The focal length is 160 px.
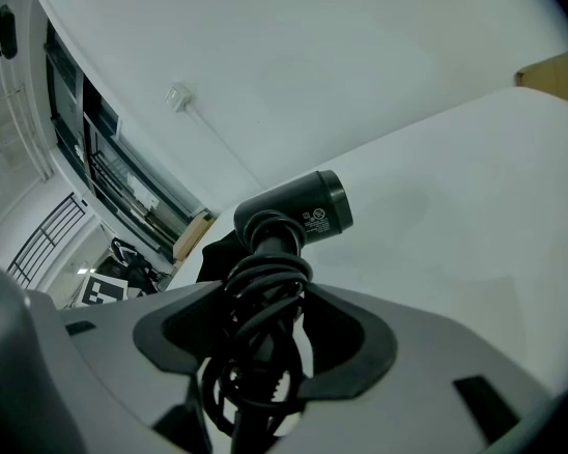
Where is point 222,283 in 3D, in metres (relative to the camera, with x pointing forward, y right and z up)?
(0.101, -0.042, -0.040)

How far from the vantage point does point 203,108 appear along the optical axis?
1.396 ft

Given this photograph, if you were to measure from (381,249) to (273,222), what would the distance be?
0.146m

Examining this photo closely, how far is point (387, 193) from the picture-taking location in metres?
0.226

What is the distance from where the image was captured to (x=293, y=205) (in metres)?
0.135

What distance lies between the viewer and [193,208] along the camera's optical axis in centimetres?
156.9

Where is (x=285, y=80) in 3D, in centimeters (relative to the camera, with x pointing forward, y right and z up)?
(33.2, 1.7, 41.2)

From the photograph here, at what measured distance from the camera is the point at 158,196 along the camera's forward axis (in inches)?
54.14

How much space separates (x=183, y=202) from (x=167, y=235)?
0.953 meters

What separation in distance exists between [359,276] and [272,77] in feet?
1.711

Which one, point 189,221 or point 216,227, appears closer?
point 216,227

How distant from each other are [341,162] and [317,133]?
151 mm

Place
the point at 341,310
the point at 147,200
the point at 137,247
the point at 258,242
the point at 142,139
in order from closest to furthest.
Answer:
the point at 341,310, the point at 258,242, the point at 142,139, the point at 147,200, the point at 137,247

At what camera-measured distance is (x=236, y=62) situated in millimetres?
301

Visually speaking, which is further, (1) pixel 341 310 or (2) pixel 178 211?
(2) pixel 178 211

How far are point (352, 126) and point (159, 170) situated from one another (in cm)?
171.8

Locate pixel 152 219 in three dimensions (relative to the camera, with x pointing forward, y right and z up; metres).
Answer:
(1.892, -1.975, 0.065)

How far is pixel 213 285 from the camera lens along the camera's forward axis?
96mm

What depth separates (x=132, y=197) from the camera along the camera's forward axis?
5.488 ft

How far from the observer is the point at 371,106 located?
34.0 centimetres

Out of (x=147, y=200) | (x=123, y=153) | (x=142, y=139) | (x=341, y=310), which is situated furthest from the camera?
(x=147, y=200)

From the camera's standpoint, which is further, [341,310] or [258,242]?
[258,242]

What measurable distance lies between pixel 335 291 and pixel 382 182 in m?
0.231
